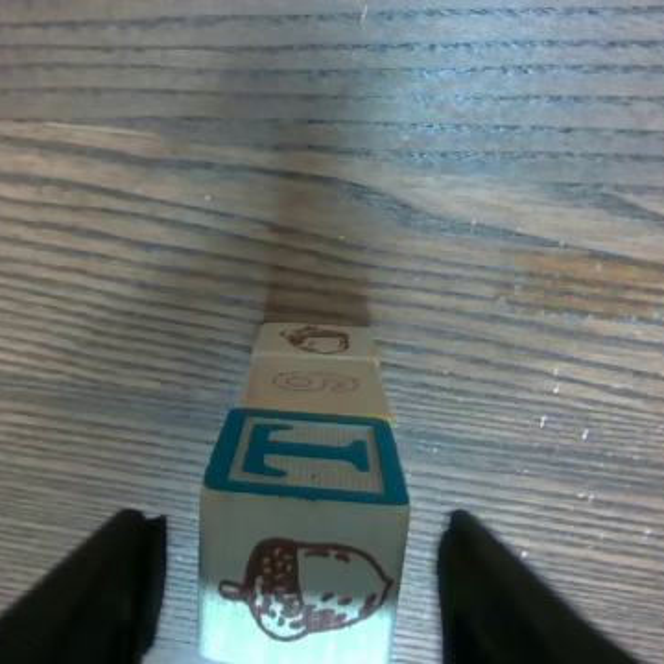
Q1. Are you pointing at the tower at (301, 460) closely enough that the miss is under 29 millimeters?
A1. Yep.

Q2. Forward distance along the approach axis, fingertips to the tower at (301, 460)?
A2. That'd be 6 millimeters.

